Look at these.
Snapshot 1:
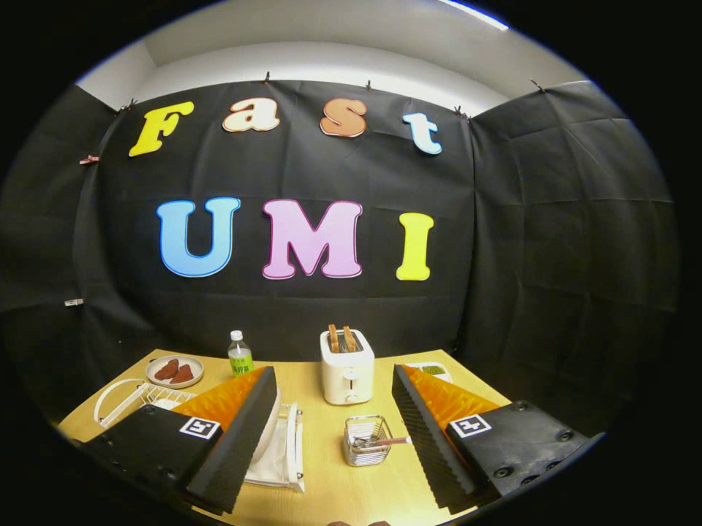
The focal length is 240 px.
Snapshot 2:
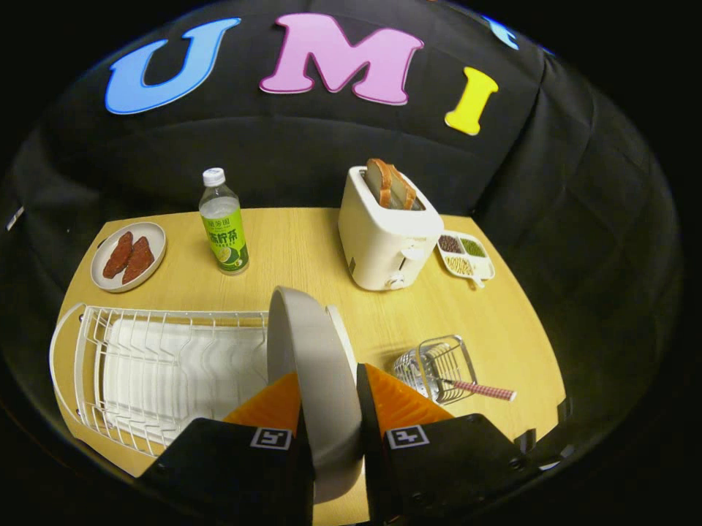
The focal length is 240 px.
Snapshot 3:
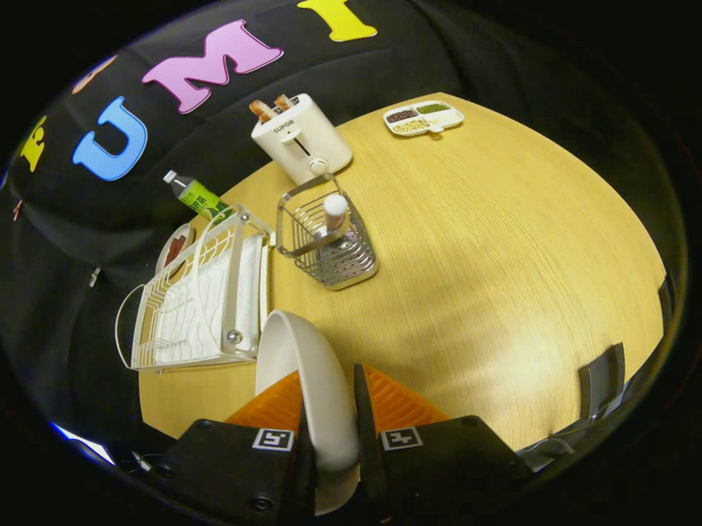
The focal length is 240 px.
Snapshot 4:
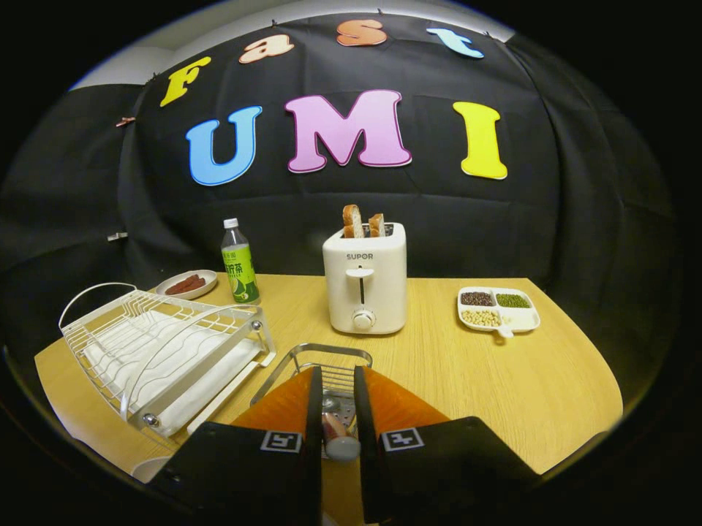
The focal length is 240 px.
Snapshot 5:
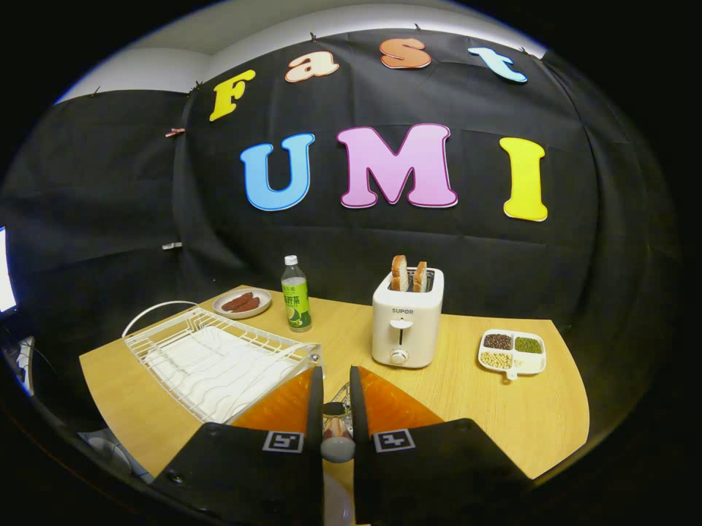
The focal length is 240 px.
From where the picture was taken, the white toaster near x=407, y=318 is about 0.369 m away.
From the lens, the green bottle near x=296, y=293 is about 0.528 m away.
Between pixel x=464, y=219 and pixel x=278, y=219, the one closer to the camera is pixel x=464, y=219.
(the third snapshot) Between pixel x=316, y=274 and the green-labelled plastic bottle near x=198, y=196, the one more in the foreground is pixel x=316, y=274.
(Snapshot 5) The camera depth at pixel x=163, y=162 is 0.807 m.
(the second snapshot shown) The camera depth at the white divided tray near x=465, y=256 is 0.529 m.
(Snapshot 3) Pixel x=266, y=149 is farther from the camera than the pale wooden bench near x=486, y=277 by 0.124 m.
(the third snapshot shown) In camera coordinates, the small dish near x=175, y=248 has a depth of 0.579 m.
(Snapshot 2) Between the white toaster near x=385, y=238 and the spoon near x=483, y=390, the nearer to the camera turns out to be the spoon.
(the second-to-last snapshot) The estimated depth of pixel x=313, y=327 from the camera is 0.383 m.
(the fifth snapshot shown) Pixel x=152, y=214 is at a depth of 0.809 m.
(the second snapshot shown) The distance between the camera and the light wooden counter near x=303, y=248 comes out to 0.464 m.
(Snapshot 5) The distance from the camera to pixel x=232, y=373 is 0.374 m.
